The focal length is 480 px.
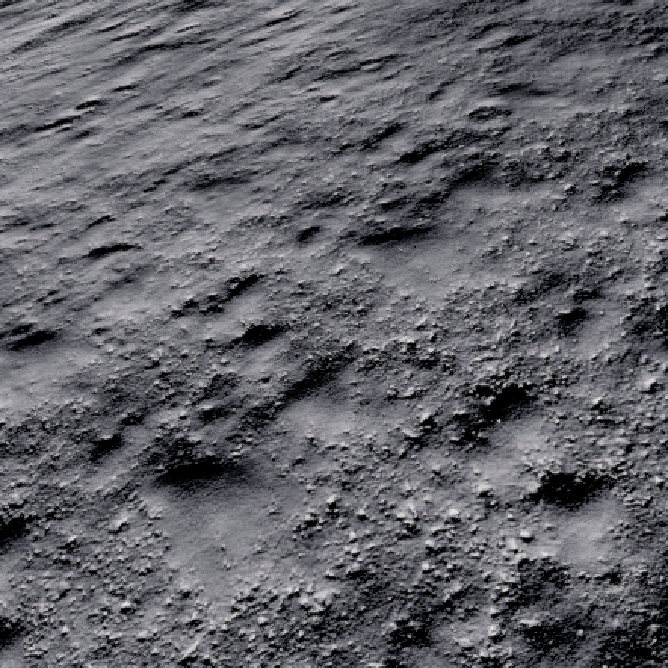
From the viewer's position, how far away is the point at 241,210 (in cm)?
854

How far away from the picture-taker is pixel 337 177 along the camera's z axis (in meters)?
8.35

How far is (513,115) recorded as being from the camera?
8059 millimetres

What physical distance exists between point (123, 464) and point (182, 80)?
11.1 m

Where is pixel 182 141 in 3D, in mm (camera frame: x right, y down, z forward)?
(-3331, -4290, 10773)

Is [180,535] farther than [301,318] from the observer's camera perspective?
No

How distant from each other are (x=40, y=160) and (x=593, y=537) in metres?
13.8

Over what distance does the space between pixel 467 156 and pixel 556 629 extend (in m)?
6.56

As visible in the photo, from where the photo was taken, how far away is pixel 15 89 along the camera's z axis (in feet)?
54.1

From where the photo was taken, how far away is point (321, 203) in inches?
317

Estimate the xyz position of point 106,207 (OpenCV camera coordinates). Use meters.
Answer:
(-4.49, -2.53, 9.82)

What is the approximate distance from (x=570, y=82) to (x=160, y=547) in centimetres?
950

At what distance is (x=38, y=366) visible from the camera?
24.3 feet

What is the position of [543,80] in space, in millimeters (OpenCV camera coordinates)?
(3853, -4642, 8457)

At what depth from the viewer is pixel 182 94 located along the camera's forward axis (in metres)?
12.5

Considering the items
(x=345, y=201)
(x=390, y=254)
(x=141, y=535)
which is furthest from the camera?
(x=345, y=201)

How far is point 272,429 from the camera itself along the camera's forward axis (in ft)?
18.8

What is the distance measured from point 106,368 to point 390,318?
160 inches

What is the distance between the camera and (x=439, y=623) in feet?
13.7

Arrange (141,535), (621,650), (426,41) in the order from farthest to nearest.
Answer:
(426,41) > (141,535) > (621,650)

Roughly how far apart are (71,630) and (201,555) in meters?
1.38
